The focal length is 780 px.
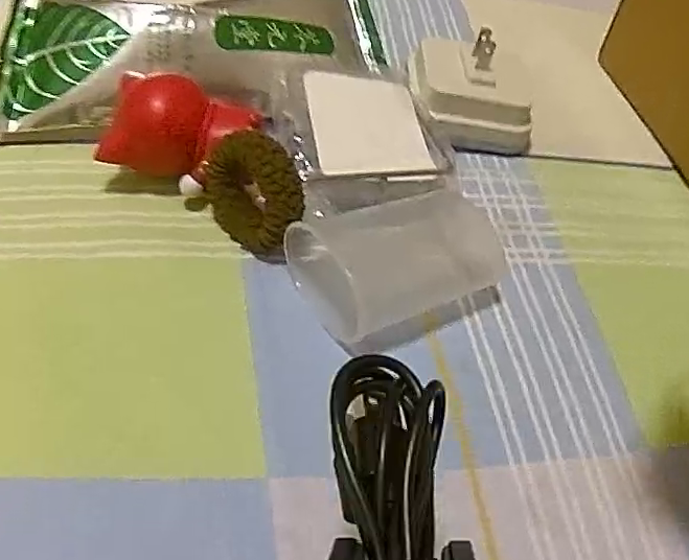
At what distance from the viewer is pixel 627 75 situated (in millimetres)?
449

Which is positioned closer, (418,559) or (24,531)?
(418,559)

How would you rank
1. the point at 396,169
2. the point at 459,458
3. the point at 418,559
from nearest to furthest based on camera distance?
the point at 418,559 < the point at 459,458 < the point at 396,169

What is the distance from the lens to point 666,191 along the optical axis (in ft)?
1.309

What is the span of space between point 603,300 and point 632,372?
0.039 m

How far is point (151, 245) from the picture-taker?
0.309m

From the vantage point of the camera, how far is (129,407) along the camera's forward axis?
0.258 meters

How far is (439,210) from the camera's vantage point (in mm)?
323

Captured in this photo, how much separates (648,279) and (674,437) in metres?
0.088

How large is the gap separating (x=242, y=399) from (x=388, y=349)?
2.35 inches

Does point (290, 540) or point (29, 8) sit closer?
point (290, 540)

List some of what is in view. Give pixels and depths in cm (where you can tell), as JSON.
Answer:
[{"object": "clear plastic cup", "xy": [396, 270]}, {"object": "green foil pouch", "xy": [113, 46], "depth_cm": 33.7}, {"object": "coiled black cable", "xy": [390, 459]}, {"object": "brown hair tie", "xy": [254, 195]}, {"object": "red toy", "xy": [161, 122], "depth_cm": 31.2}, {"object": "white packet", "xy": [370, 139], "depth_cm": 33.0}]

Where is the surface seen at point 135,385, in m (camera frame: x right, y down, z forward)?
(-0.073, 0.035, 0.264)

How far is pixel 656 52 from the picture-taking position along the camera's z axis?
0.418m

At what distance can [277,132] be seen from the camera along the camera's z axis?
0.329 m

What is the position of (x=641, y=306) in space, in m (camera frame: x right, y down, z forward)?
(0.133, 0.010, 0.335)

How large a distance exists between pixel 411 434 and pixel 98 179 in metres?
0.220

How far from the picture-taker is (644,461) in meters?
0.278
